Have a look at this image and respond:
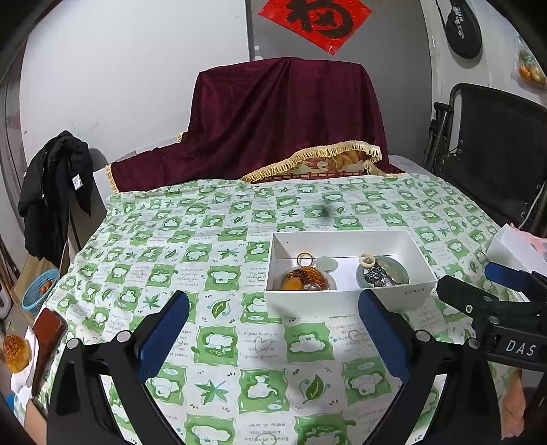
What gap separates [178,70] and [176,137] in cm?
27.6

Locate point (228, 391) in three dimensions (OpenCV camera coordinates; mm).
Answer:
(-40, 141, 145)

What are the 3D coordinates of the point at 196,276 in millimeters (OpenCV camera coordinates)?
(-104, 58, 262)

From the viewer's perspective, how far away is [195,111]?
1.337 feet

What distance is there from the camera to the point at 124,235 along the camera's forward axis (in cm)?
36.3

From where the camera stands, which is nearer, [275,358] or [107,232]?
[275,358]

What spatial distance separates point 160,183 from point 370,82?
56.8 cm

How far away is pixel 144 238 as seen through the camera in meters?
0.34

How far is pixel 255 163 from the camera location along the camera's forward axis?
0.48m

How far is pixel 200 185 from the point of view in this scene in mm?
467

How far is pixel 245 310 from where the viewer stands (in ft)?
0.72

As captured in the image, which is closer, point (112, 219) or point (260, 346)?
point (260, 346)

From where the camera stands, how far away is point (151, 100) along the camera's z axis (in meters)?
0.59

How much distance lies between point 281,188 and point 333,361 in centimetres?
37.2

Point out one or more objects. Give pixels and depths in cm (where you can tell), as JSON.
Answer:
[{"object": "dark red fringed cloth", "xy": [284, 116], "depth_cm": 42.1}, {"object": "black garment", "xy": [55, 192]}, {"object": "green-and-white tablecloth", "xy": [212, 240], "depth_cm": 32.5}]

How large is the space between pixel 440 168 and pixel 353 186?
49.4 centimetres

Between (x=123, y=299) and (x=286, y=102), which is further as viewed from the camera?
(x=286, y=102)

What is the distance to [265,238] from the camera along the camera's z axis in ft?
1.06
